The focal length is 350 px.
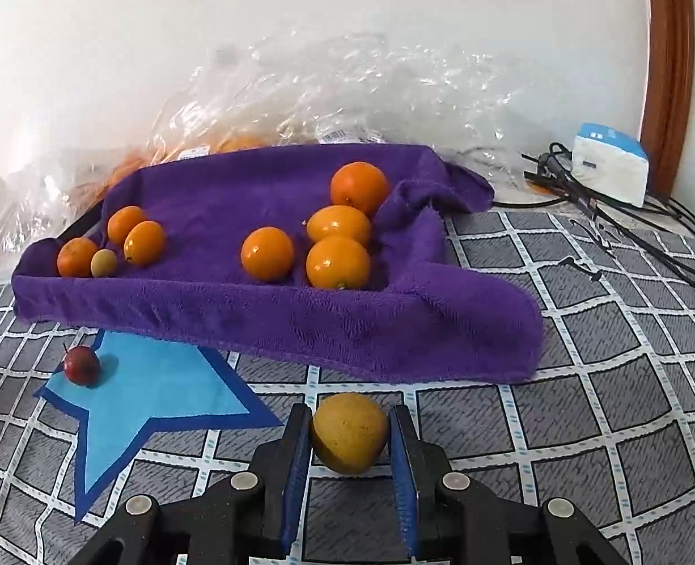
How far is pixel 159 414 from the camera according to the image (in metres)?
0.141

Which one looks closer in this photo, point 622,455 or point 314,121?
point 622,455

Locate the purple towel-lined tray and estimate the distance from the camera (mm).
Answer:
(285, 325), 148 mm

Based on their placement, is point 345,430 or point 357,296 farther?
point 357,296

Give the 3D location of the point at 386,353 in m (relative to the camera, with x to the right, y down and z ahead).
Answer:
(0.016, 0.029, 0.142)

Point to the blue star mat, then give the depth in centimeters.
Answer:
[156, 387], 15.4 centimeters

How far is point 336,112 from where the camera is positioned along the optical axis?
0.347m

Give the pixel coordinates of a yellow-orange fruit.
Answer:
[350,433]

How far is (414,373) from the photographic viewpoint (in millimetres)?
144

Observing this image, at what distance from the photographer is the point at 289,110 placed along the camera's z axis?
379 mm

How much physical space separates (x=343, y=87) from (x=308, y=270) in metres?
0.282

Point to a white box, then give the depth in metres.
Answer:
[610,164], 0.269 metres

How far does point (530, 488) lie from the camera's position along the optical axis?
9.9 cm

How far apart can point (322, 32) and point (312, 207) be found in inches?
10.93

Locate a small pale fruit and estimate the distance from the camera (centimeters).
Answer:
[104, 262], 22.0 centimeters

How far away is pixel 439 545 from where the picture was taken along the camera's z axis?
5.8cm

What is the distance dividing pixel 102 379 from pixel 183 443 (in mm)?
77

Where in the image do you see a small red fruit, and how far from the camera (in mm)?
(81, 366), 152 mm

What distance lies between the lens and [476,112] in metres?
0.336

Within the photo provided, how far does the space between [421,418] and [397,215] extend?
0.122m

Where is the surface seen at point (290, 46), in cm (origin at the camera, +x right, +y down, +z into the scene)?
(-7.1, -30.1, 36.6)

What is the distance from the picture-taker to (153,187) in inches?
13.37

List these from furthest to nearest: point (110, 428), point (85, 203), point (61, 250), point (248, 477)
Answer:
point (85, 203) > point (61, 250) > point (110, 428) > point (248, 477)
